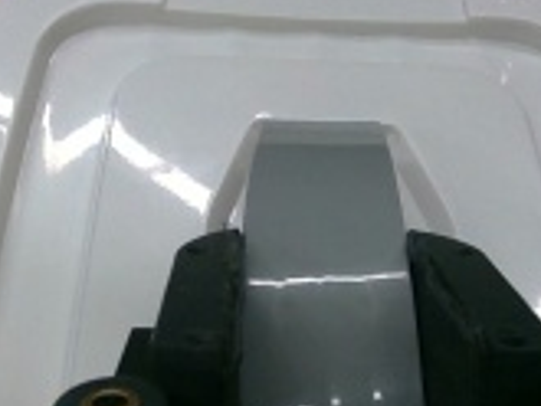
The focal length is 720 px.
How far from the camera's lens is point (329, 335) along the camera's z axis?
88mm

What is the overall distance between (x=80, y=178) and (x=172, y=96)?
0.03 metres

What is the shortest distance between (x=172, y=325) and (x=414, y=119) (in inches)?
4.66

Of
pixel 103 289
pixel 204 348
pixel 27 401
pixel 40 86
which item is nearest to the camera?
pixel 204 348

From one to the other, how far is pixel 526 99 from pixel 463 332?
0.12 metres

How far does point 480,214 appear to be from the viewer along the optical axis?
6.62 inches

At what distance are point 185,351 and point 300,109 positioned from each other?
0.11m

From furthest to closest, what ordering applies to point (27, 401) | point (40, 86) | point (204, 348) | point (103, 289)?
point (40, 86) > point (103, 289) > point (27, 401) > point (204, 348)

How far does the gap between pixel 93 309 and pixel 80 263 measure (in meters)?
0.01

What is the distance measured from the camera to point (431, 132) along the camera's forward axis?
0.18m

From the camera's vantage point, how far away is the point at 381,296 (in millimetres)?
91

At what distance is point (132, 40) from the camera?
0.604ft

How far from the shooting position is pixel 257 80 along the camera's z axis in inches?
7.13

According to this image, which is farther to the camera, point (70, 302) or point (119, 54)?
point (119, 54)

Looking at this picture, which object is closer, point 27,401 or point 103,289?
point 27,401

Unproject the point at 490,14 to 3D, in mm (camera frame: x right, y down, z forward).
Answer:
(57, -49, 189)

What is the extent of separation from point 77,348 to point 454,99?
110 mm

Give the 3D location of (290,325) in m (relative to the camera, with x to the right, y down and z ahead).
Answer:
(0.002, 0.015, 0.088)

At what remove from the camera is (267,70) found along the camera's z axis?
18.3cm

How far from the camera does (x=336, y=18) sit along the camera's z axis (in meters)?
0.19

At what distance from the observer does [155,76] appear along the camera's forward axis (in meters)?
0.18

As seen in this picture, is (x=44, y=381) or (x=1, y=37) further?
(x=1, y=37)

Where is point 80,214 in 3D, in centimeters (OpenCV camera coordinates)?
(-4.3, 0.3, 16.1)
